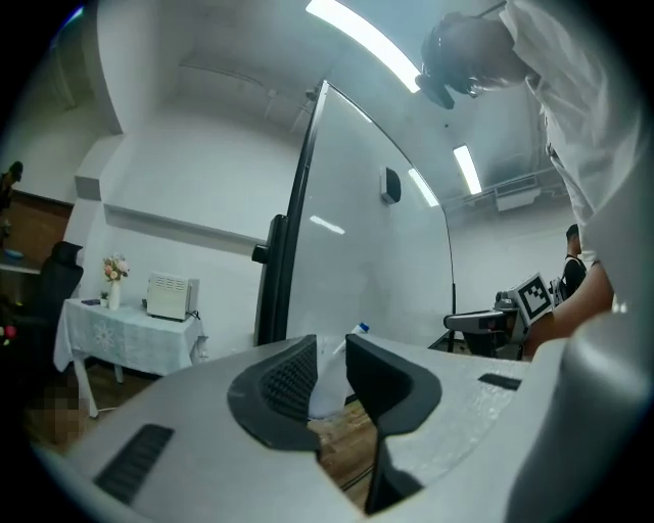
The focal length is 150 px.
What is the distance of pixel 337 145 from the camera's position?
1.047ft

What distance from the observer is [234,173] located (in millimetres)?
1329

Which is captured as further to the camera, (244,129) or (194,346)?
(244,129)

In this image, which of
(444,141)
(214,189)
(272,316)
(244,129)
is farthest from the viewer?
(444,141)

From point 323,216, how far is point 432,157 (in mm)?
3190

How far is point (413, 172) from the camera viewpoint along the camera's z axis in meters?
0.687

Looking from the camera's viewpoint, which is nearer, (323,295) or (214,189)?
(323,295)

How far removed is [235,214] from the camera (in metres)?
1.323

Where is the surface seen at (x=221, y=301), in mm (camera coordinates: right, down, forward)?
(-973, 376, 1217)

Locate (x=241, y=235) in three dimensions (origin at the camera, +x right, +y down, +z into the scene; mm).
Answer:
(-824, -239, 1346)

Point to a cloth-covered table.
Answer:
(134, 332)

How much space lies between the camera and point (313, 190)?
0.256 m

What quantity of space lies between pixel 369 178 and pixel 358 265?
0.249m

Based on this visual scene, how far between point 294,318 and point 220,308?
1413 mm

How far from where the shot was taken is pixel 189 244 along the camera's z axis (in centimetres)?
110.2

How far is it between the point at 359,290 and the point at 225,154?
1922 millimetres

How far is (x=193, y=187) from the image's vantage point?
3.605 feet

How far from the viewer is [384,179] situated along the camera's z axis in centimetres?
40.5
